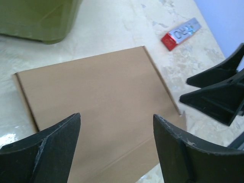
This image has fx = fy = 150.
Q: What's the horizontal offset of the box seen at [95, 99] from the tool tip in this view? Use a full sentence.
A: The left/right displacement of the box seen at [95, 99] relative to the tool tip is 0.04m to the left.
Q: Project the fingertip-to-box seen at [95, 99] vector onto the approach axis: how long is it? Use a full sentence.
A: The approach-axis offset between the TCP and the box seen at [95, 99] is 0.08m.
